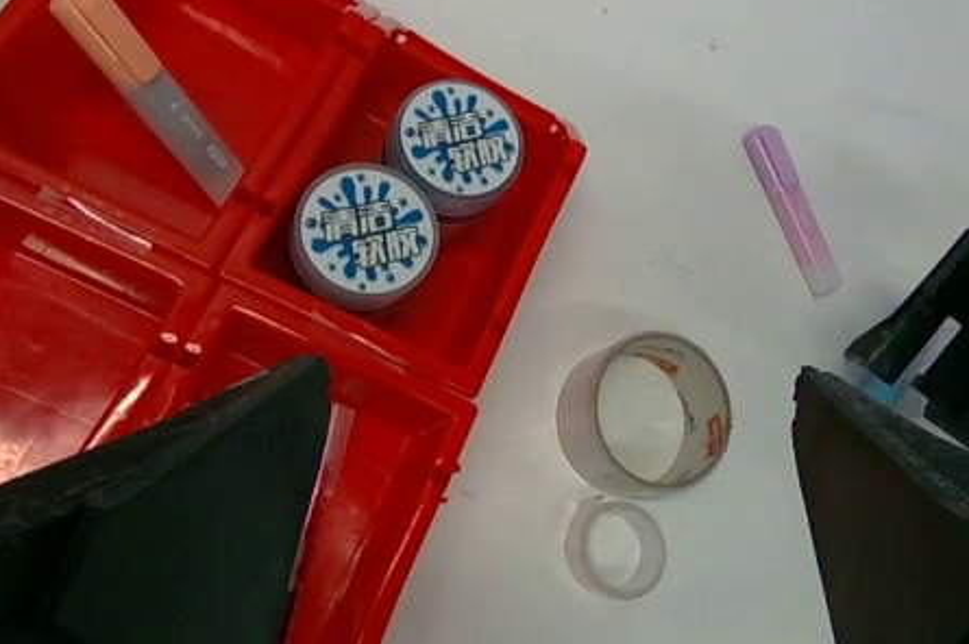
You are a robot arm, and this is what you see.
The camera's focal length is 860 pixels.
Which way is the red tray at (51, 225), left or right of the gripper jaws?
left
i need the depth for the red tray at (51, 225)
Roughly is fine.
326 millimeters
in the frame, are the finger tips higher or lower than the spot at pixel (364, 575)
higher
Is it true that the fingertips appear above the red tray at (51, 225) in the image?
no
